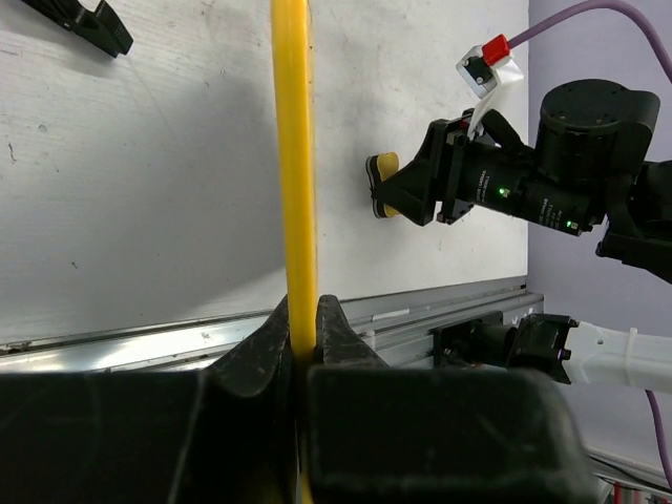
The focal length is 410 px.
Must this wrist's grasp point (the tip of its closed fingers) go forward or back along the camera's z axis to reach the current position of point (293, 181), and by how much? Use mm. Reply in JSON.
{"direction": "back", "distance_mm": 73}

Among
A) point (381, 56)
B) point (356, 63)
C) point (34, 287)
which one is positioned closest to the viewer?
point (34, 287)

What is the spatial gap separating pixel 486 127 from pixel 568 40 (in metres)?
0.602

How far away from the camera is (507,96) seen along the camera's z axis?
0.349 m

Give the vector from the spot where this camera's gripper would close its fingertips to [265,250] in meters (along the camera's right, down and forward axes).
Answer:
(-0.052, -0.022, 0.226)

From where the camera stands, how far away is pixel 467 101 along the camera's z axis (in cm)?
62.1

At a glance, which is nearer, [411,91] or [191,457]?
[191,457]

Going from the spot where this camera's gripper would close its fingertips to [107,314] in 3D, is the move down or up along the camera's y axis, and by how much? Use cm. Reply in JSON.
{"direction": "down", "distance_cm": 2.4}

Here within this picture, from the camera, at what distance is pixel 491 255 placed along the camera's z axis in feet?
2.255

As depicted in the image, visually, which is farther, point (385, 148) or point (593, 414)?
point (593, 414)

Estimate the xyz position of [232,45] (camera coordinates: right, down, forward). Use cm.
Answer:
(-8.1, -17.7, 34.5)

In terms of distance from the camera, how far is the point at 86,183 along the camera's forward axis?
27.4 centimetres

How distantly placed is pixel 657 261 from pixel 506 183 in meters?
0.122

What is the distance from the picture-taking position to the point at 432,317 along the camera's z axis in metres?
0.575

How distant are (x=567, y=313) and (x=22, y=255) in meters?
0.861

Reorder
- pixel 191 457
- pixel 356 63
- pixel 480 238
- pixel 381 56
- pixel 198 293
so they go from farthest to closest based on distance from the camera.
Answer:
pixel 480 238 > pixel 381 56 > pixel 356 63 > pixel 198 293 > pixel 191 457

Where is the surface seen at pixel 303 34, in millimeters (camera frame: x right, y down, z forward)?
(-4, -36, 66)

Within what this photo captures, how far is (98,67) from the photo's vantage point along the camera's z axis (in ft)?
0.905

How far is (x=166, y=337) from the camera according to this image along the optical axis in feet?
1.044

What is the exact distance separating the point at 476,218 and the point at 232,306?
1.442 feet

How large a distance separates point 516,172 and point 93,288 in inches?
13.31

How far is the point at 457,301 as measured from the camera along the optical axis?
624 millimetres

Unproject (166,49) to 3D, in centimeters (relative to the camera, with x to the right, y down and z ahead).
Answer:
(-12.2, -15.5, 30.7)

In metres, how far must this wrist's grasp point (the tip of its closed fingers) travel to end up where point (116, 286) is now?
0.201

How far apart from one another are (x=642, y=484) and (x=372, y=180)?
71.2 centimetres

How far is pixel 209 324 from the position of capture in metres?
0.343

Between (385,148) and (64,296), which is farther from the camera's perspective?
(385,148)
